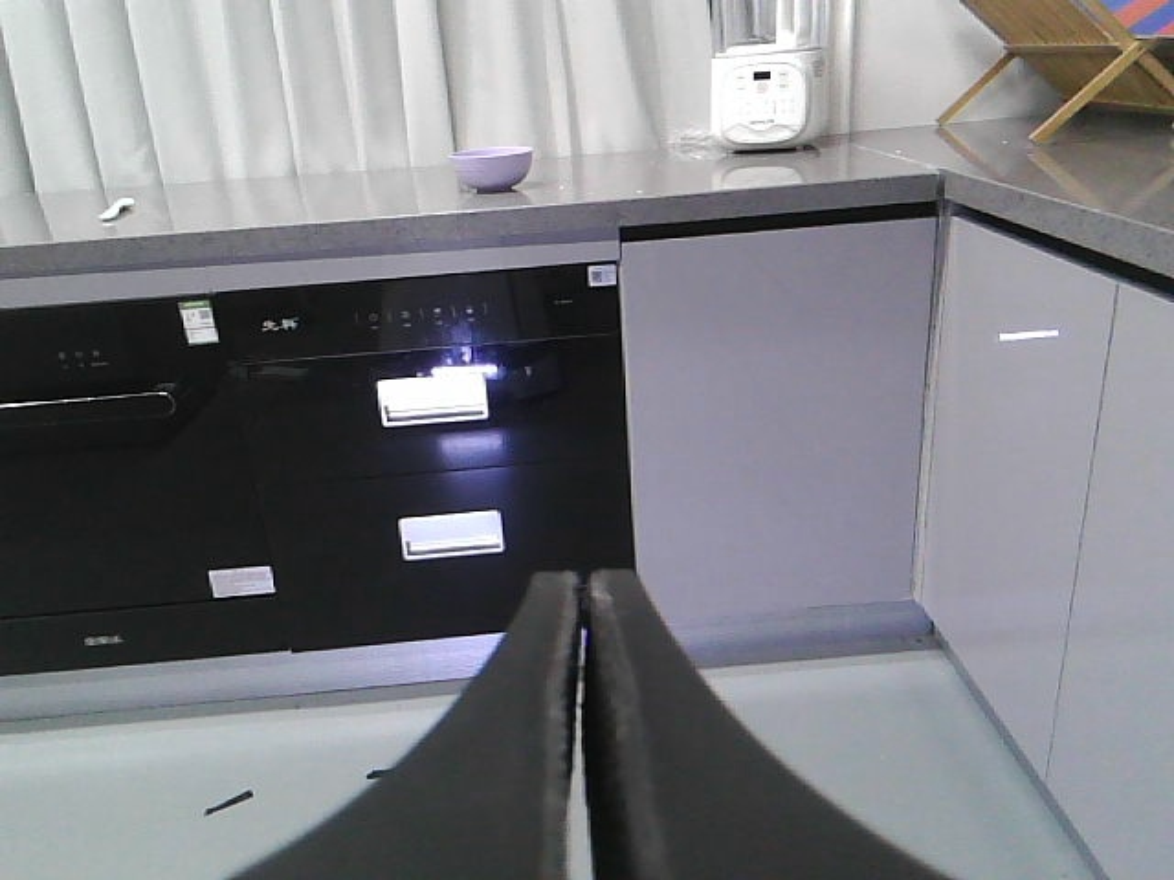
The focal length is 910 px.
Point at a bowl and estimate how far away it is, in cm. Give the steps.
Position in the image: (490, 169)
Endpoints: (455, 169), (529, 169)
Span in pixels = 529 - 455 = 74 px
Physical span ≈ 11.7 cm
Depth = focal length · physical span / span in pixels = 910 · 11.7 / 74 = 143.9 cm
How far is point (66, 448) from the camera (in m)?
1.374
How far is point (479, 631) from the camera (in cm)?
154.2
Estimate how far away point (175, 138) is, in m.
1.783
